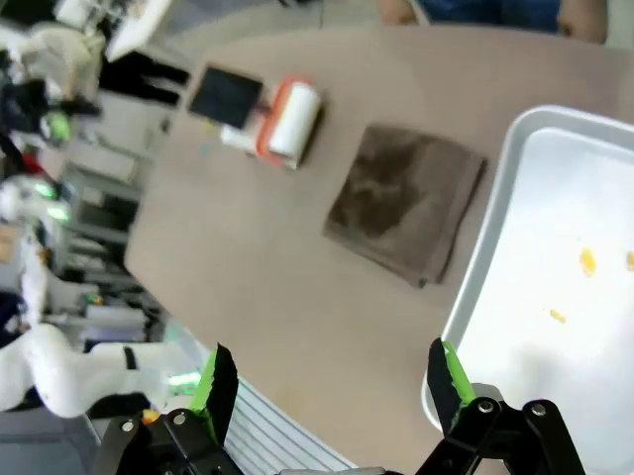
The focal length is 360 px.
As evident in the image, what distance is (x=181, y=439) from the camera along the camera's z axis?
82 millimetres

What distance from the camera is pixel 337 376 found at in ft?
1.538

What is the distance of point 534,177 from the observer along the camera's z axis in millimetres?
318

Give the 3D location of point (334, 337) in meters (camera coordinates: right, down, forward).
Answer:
(0.036, 0.121, 0.481)

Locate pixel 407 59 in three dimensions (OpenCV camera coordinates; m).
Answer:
(0.140, -0.267, 0.450)

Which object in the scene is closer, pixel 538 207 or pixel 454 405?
pixel 454 405

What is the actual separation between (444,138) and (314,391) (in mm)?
383

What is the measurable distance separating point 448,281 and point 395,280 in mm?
69

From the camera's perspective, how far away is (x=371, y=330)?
17.37 inches

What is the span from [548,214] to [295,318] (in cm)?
37.5

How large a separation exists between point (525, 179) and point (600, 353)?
19.2 centimetres

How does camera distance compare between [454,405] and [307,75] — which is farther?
[307,75]

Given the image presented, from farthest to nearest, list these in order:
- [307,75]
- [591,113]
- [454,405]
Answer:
[307,75], [591,113], [454,405]

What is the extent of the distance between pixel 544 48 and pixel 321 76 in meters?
0.369

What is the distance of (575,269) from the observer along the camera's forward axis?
280 mm

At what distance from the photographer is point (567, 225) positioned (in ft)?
0.954

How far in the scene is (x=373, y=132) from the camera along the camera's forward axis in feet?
1.548

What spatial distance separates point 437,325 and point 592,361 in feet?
0.590

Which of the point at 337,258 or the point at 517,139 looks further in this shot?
the point at 337,258

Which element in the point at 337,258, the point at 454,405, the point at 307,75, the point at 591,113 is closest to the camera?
the point at 454,405

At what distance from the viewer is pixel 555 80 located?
303mm

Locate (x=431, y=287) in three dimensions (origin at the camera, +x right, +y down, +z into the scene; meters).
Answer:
(0.140, 0.044, 0.393)

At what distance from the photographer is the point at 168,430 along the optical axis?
8.7 centimetres
